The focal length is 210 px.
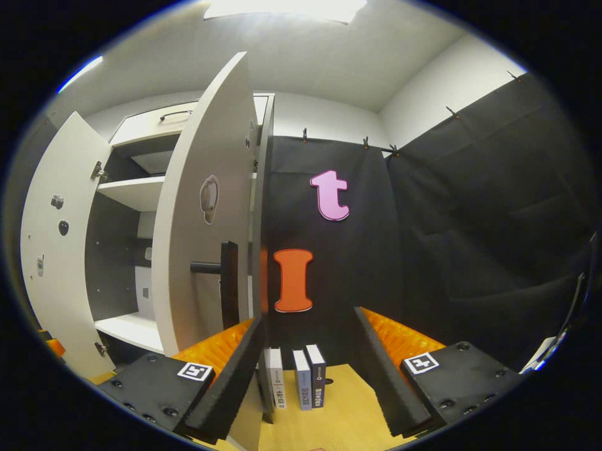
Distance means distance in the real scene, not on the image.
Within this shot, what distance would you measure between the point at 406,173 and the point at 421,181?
0.395 feet

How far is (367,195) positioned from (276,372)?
94.6 cm

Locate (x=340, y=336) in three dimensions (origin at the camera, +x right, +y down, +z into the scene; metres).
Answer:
(0.180, 0.568, 0.765)

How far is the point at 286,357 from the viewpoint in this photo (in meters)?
0.700

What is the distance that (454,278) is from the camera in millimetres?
653

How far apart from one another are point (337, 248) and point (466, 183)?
2.322 feet

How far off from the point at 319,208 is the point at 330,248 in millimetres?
212

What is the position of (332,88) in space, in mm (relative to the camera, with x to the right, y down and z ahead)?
(350, -1716, 1691)

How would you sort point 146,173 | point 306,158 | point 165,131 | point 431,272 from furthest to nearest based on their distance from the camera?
point 306,158 → point 431,272 → point 146,173 → point 165,131

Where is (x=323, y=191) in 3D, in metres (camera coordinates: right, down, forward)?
(0.106, -0.181, 0.931)

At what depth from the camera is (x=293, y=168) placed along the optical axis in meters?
0.939

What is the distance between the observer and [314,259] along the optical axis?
32.77 inches

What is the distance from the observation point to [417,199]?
0.902 meters

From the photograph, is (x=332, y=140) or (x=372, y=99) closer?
(x=332, y=140)

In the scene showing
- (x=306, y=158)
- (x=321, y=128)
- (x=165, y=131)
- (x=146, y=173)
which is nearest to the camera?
(x=165, y=131)

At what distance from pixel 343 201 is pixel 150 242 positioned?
2.833ft

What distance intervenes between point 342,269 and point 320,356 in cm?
44.7

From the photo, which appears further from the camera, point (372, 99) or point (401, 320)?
point (372, 99)

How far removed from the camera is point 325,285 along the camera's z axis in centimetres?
81.2

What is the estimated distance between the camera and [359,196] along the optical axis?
0.964 metres

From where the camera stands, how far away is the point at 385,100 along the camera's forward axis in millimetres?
1769

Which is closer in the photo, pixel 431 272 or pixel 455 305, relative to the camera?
pixel 455 305

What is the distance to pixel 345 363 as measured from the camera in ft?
2.404
